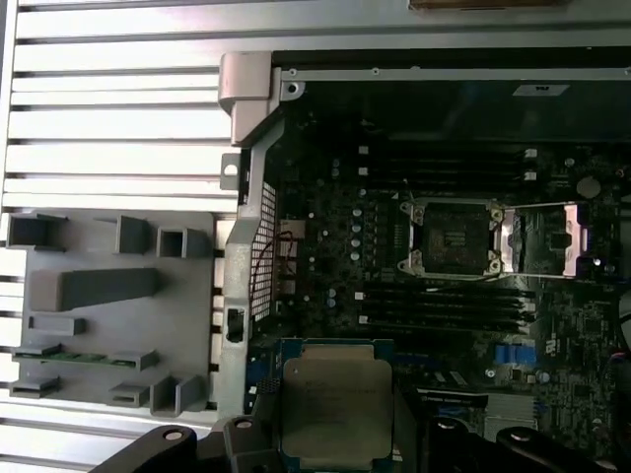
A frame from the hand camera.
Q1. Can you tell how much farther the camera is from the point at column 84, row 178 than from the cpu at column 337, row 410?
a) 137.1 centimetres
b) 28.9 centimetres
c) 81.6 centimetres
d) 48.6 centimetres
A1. b

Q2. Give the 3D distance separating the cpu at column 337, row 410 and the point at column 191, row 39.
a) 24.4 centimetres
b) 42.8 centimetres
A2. b

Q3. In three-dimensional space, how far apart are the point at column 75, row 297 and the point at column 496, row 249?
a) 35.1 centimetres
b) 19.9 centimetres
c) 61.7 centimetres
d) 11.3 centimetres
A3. a

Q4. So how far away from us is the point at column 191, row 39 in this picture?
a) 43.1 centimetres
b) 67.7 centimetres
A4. a

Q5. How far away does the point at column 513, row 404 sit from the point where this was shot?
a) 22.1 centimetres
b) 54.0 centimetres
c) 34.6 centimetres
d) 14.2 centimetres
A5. c

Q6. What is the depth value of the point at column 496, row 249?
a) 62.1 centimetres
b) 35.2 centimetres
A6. b

